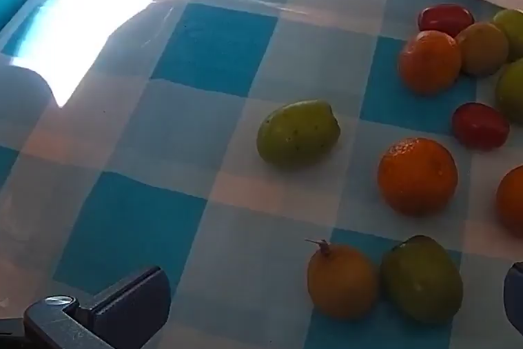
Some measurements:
Operator: How wide do my fingers need to spread to hold the green fruit located at (424, 283)? I need it in inches. A rough figure will do.
Robot: Somewhere near 1 in.
Operator: Measure the straight-line distance from the green fruit located at (424, 283) to the blue-and-white checked cloth located at (75, 145). I need it in inches. A rough figure will do.
Robot: About 7 in apart.
